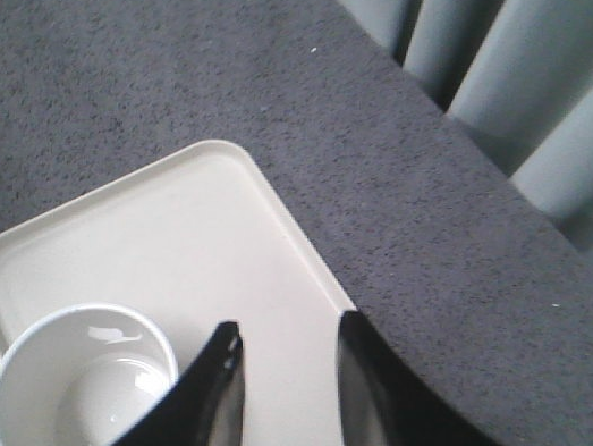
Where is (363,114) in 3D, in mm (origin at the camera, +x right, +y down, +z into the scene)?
(60, -97, 496)

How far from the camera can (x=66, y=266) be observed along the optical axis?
40.8 centimetres

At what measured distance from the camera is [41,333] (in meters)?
0.30

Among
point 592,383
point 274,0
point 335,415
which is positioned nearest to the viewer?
point 335,415

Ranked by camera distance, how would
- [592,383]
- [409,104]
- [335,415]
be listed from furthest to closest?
[409,104]
[592,383]
[335,415]

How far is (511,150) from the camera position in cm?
49.8

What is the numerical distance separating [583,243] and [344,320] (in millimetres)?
422

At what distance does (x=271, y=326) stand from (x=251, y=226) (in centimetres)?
8.1

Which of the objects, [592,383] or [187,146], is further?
[187,146]

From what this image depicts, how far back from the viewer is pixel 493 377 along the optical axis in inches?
15.65

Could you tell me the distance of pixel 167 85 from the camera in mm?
494

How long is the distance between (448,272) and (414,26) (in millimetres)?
235

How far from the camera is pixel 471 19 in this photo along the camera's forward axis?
46.4 cm

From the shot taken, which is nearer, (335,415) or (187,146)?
(335,415)

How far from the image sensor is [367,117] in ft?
1.62

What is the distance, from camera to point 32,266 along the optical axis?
0.41 m

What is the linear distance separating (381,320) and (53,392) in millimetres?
223

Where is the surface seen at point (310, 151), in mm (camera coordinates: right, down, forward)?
(12, -61, 473)

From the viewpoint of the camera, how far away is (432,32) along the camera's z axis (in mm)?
479

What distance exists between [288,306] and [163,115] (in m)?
0.20

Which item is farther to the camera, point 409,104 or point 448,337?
point 409,104

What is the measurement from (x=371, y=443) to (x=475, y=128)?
1.526ft

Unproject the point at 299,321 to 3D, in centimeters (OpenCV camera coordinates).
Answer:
(0.2, 7.0, 40.1)
